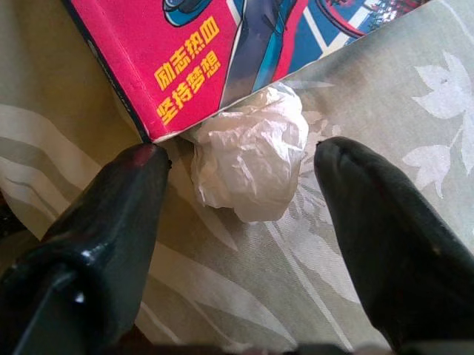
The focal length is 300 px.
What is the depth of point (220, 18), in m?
0.099
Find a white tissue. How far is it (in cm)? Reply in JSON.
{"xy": [249, 148], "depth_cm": 9.4}
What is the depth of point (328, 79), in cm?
13.6
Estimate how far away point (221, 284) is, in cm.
11.7
